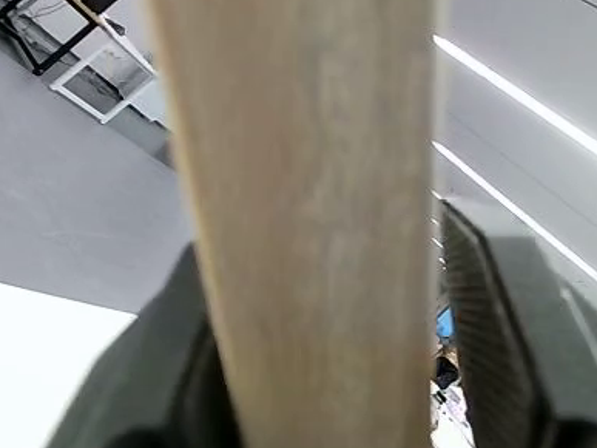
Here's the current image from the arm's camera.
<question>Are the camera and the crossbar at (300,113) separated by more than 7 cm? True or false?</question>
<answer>False</answer>
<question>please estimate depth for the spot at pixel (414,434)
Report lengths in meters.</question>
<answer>0.064 m</answer>
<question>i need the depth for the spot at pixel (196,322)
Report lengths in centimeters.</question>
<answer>6.4 cm</answer>
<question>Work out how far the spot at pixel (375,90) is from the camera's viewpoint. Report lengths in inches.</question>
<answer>1.7 in</answer>
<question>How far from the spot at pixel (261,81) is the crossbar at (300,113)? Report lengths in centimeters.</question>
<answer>0.5 cm</answer>
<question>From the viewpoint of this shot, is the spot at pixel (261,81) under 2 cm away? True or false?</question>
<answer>False</answer>
